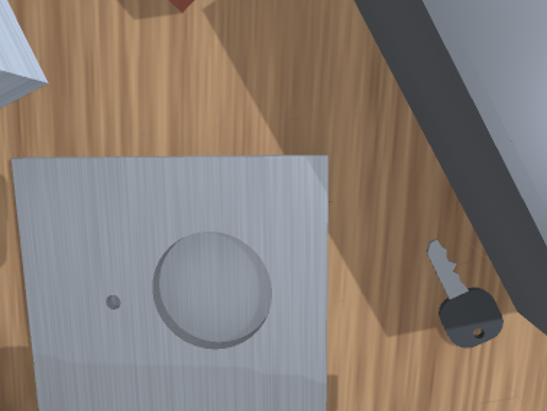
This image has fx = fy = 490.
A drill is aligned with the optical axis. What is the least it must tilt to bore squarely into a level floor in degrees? about 8 degrees
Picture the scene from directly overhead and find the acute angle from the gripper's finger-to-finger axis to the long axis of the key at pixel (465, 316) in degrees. about 62 degrees
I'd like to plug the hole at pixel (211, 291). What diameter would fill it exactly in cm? about 4 centimeters
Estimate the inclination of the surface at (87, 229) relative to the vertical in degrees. about 90 degrees
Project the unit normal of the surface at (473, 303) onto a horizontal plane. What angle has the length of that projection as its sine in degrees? about 0 degrees
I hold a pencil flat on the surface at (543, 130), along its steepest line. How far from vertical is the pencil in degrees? about 90 degrees
